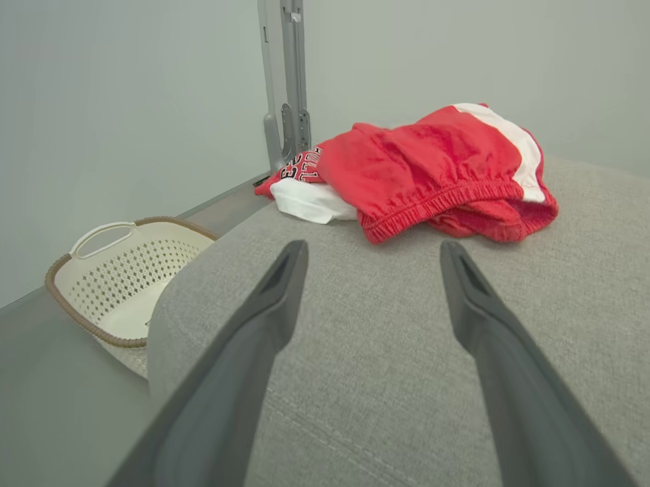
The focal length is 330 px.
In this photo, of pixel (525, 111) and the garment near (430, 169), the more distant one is pixel (525, 111).
